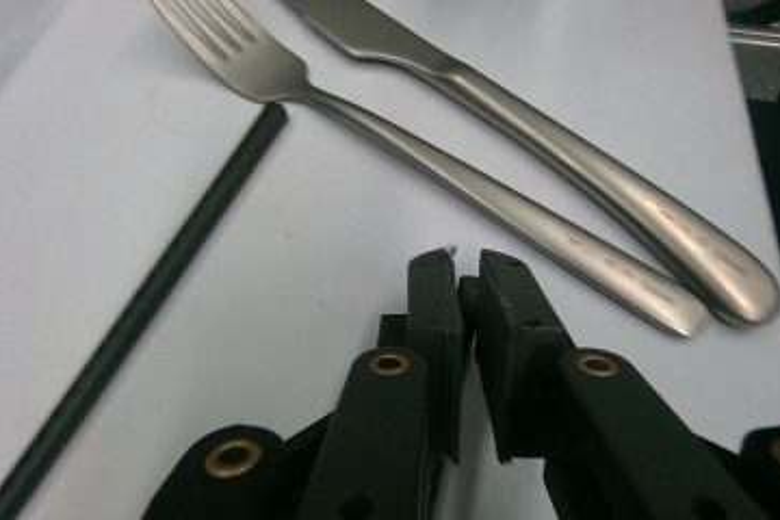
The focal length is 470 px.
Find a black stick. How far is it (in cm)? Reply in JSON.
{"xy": [37, 460], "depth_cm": 10.4}
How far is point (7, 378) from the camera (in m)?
0.112
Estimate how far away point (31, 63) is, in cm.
15.7
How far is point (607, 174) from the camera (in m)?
0.130
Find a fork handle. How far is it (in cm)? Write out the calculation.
Position in the image: (622, 276)
Edge pixels: (324, 91), (701, 326)
Span in the image = √((701 − 324)² + (326 − 91)²) = 444 px
True span ≈ 12.5 cm
Distance from the camera = focal length × true span ÷ span in the image = 470 × 12.5 ÷ 444 = 13.2 cm
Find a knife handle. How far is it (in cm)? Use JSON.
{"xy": [707, 258], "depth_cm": 11.7}
